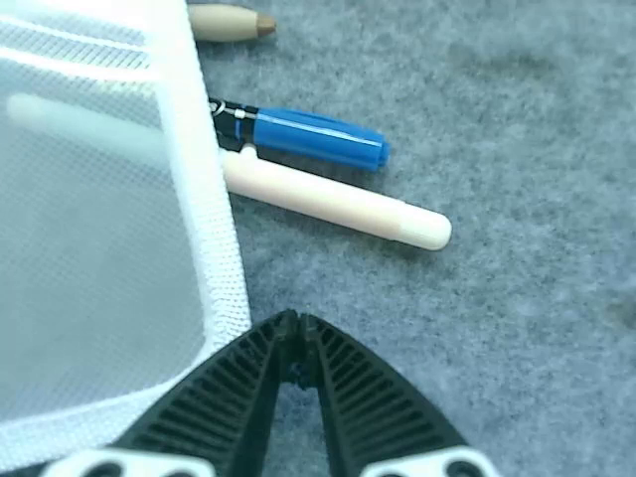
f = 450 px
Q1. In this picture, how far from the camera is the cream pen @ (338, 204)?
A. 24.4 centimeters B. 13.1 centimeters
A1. B. 13.1 centimeters

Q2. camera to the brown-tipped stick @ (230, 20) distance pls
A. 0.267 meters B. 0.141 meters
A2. B. 0.141 meters

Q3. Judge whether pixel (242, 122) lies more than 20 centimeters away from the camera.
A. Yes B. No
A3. B. No

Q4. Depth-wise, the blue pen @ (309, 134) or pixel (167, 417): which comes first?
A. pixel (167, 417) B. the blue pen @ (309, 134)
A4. A. pixel (167, 417)

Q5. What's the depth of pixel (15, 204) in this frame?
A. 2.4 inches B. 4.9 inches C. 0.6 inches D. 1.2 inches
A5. B. 4.9 inches

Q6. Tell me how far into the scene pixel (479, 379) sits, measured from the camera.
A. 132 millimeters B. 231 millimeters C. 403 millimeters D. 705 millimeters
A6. A. 132 millimeters

